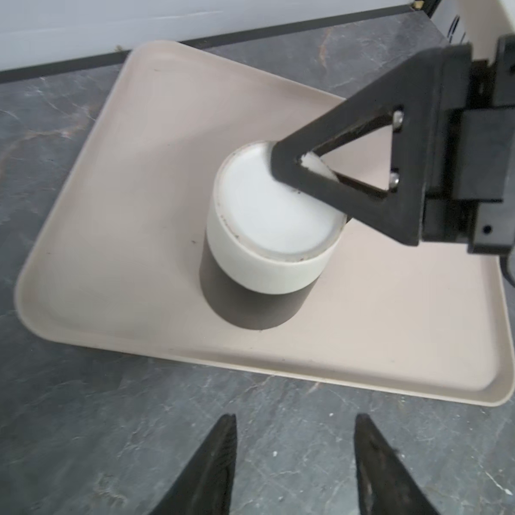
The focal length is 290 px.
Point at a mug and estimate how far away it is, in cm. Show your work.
Position in the image: (270, 232)
Endpoints: (209, 207), (320, 273)
Span in the image = sqrt((320 - 209)^2 + (273 - 207)^2) = 129 px
Actual span ≈ 6.5 cm
Distance from the camera = focal length * actual span / span in the image = 290 * 6.5 / 129 = 14.6 cm
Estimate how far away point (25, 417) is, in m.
0.171
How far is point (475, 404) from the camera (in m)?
0.228
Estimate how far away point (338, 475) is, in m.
0.201
